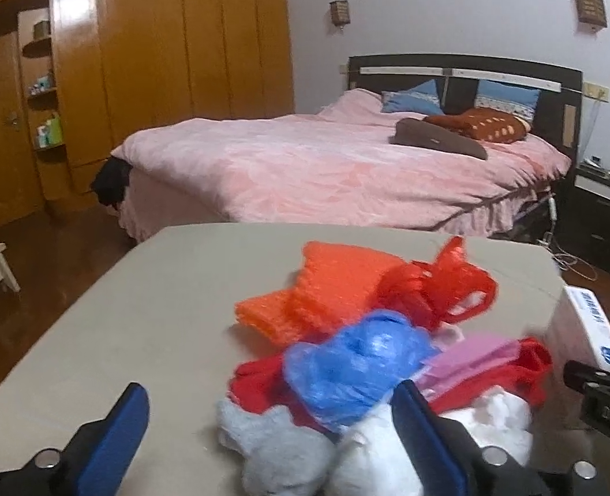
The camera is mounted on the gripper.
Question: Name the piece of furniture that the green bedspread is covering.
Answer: The bed, but its bedspread is pink.

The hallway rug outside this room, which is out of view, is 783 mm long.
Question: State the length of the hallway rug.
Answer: 783 mm

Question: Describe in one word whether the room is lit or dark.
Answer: Lit

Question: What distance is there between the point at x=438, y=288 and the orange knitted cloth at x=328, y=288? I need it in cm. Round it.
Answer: 8 cm

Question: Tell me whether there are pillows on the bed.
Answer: Yes, there are pillows on it.

